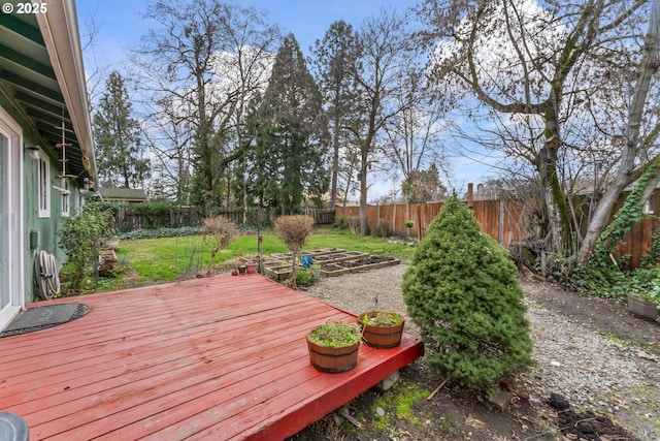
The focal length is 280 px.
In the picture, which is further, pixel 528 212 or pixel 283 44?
pixel 283 44

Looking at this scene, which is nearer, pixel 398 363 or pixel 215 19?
pixel 398 363

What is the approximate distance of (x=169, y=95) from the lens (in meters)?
14.1

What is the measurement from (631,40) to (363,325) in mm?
6651

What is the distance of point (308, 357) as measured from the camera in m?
2.37

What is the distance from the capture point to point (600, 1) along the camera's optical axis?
16.0ft

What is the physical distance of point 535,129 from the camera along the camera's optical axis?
19.2ft

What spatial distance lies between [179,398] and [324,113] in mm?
16014

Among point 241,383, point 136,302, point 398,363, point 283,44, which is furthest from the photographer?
point 283,44

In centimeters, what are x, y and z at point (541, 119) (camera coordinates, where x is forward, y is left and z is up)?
(587, -438, 209)

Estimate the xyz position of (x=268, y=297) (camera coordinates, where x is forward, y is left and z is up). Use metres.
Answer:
(3.96, 0.86, -1.08)

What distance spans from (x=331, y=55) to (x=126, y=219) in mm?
13885

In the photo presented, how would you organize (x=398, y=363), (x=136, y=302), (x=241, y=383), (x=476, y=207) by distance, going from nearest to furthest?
(x=241, y=383)
(x=398, y=363)
(x=136, y=302)
(x=476, y=207)

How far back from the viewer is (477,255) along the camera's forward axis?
7.72ft

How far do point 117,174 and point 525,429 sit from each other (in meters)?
28.2

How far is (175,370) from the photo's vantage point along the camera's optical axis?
7.11 ft

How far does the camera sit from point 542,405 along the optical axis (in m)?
2.25

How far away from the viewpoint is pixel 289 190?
18.0 meters

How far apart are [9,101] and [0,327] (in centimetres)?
221

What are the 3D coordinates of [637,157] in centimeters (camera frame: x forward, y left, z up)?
(502, -545, 111)

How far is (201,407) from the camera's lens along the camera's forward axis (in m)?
1.75

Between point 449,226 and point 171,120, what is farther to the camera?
point 171,120

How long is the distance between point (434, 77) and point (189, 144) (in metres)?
15.3
